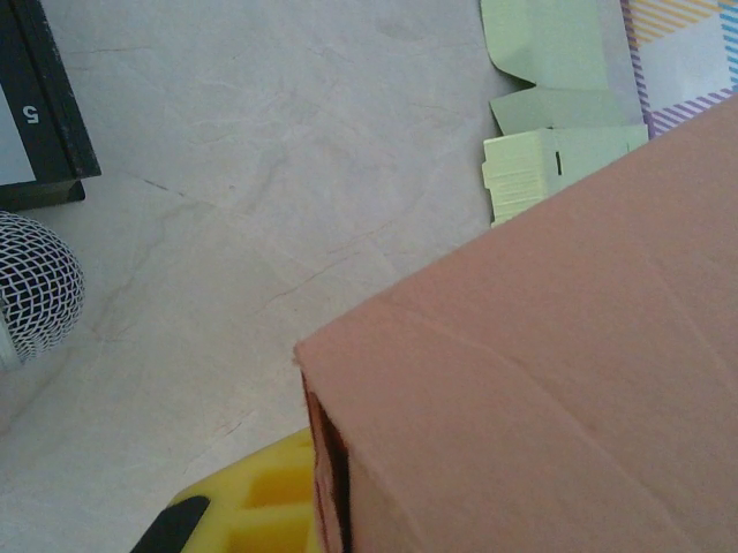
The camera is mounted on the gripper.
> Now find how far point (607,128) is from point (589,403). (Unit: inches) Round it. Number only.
18
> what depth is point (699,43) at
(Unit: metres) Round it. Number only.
0.56
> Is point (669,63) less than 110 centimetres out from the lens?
yep
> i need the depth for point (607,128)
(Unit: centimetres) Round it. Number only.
42
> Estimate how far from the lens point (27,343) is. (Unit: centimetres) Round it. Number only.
13
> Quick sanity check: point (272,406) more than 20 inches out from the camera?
nope
